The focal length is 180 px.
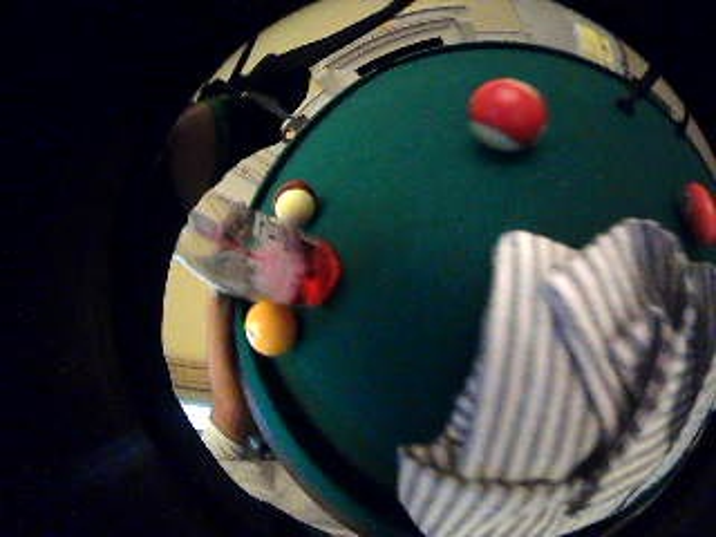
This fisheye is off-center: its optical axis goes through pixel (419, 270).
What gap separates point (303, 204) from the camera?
0.629 ft

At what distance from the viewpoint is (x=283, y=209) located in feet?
0.58

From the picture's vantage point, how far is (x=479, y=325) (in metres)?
0.12
